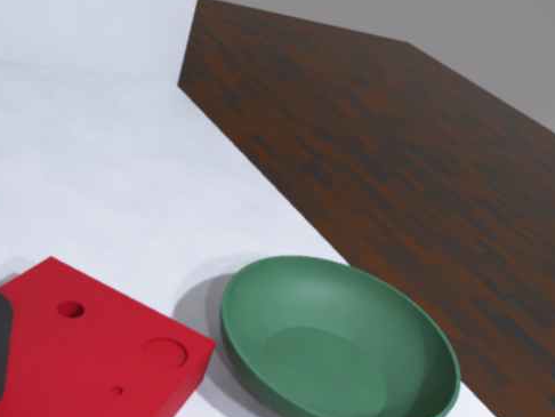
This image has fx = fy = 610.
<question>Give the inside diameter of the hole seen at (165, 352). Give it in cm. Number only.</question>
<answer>3</answer>
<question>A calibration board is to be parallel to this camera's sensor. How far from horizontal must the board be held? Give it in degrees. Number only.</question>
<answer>63</answer>
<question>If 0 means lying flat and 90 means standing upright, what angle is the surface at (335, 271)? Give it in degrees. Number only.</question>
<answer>80</answer>
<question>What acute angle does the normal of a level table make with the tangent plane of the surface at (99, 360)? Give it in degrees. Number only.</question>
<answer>90</answer>
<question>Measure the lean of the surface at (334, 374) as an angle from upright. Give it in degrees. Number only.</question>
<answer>90</answer>
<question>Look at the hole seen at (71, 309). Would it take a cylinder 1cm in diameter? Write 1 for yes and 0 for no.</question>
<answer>1</answer>
